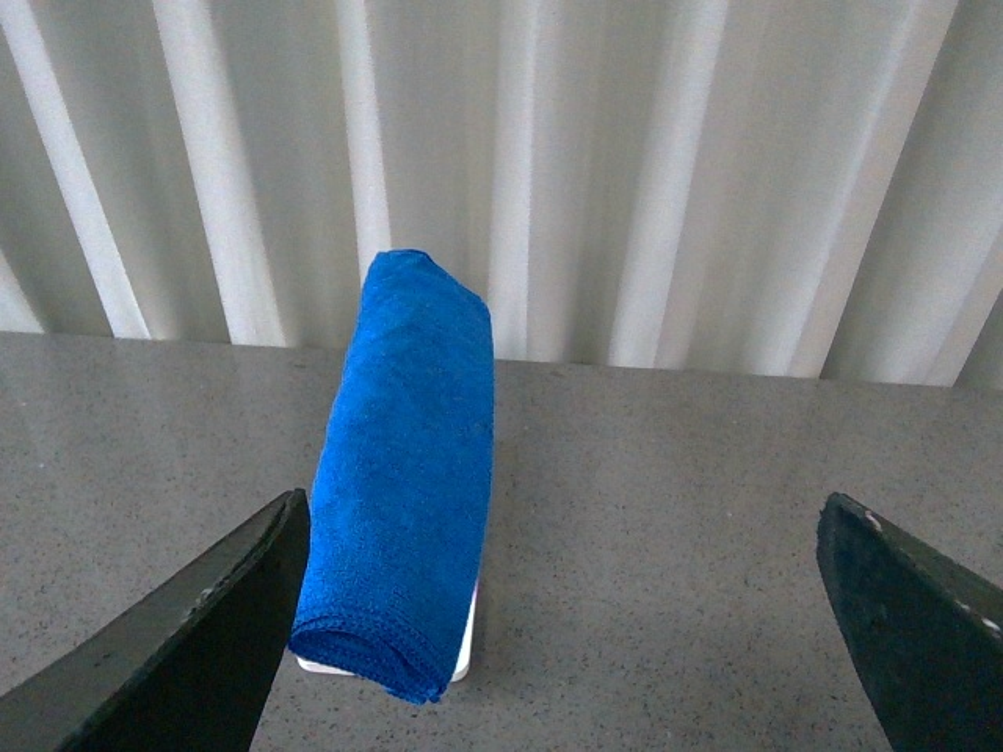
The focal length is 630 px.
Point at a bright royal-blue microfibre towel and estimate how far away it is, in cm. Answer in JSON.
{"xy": [401, 484], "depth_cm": 30.4}
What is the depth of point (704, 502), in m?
0.527
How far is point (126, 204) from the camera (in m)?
0.645
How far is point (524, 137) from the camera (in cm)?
56.9
